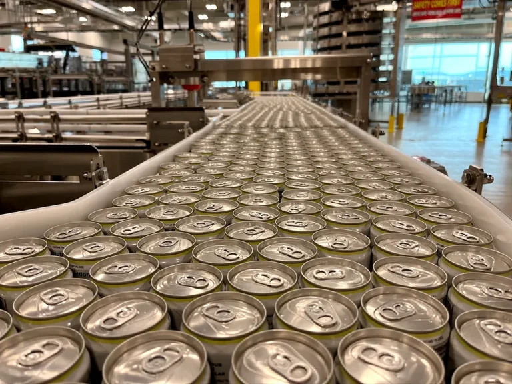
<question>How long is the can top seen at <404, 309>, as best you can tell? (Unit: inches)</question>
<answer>2.1 inches</answer>
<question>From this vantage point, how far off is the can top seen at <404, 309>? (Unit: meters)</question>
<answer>0.338 meters</answer>
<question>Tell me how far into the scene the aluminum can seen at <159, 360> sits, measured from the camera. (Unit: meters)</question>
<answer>0.296 meters</answer>
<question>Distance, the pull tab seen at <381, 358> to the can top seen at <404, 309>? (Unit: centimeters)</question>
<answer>4.9 centimeters</answer>
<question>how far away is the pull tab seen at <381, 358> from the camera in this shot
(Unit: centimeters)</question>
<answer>29.7 centimeters</answer>
